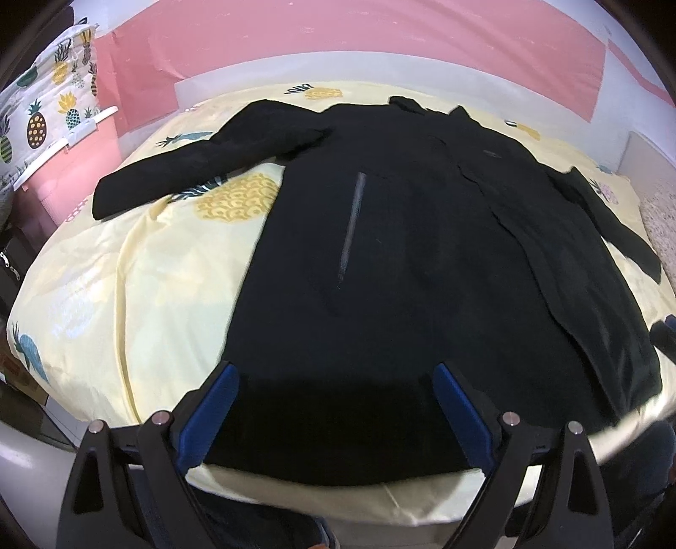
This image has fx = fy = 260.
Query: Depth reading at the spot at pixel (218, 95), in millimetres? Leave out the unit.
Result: 668
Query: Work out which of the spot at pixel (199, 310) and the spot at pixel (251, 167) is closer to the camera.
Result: spot at pixel (199, 310)
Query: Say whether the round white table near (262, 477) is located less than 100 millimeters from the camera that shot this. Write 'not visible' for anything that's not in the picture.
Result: not visible
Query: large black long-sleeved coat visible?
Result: Yes
